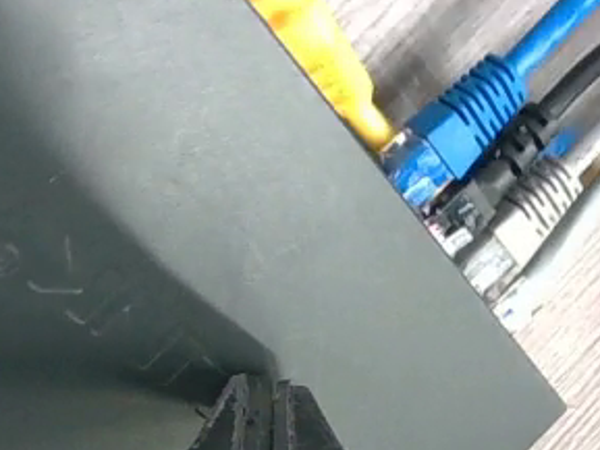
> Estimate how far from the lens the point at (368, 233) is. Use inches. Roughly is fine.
6 in
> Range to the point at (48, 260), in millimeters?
127 mm
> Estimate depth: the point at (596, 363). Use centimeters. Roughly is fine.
24 cm
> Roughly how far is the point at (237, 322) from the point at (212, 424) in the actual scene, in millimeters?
31 mm
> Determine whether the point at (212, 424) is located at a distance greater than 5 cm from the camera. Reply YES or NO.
YES
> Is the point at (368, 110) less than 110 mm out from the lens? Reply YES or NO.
NO
